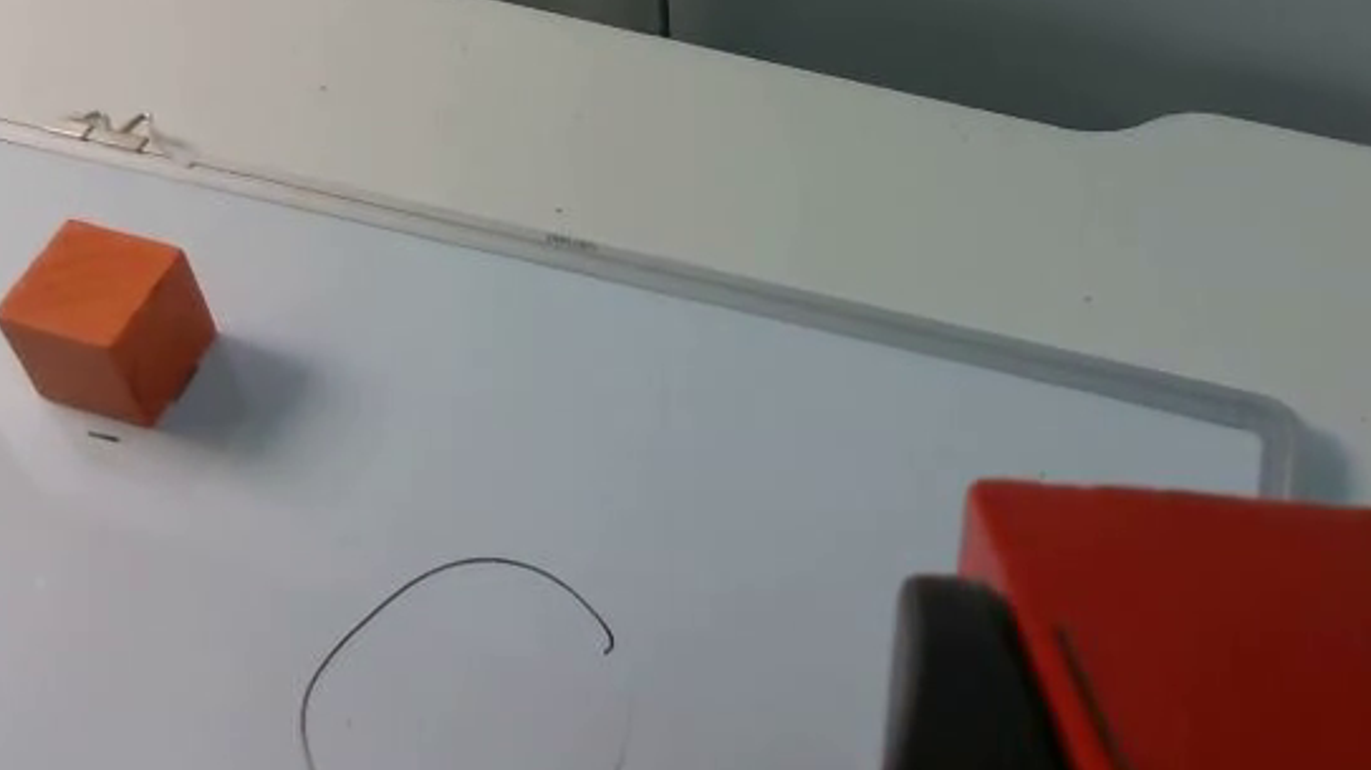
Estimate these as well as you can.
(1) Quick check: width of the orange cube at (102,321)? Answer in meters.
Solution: 0.071m
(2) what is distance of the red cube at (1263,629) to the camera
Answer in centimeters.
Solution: 11.3cm
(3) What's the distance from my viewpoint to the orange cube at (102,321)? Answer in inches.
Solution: 21.5in
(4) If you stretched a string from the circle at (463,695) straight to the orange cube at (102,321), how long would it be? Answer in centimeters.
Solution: 18.5cm
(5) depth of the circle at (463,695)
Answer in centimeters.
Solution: 51.2cm
